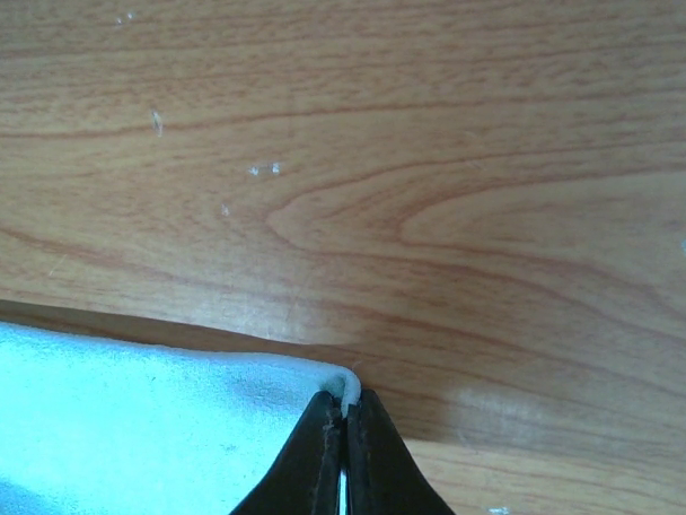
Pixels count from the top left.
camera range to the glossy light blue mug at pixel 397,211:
glossy light blue mug not visible
